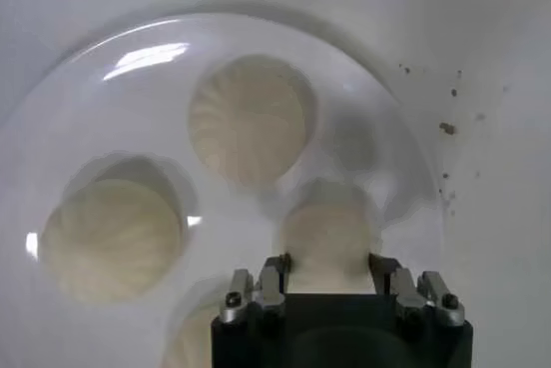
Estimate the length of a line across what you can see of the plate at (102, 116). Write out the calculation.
True size ≈ 18.7 cm
Edges: (132, 28), (221, 287)
Size in pixels = √((221 − 132)² + (287 − 28)²) = 274 px
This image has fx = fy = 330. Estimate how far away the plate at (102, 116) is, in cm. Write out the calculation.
Depth = focal length × true size / size in pixels = 330 × 18.7 / 274 = 22.5 cm
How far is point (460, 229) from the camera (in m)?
0.273
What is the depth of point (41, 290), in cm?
22.5
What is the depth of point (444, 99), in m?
0.263
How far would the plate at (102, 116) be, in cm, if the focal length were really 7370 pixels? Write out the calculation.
Depth = focal length × true size / size in pixels = 7370 × 18.7 / 274 = 503.0 cm
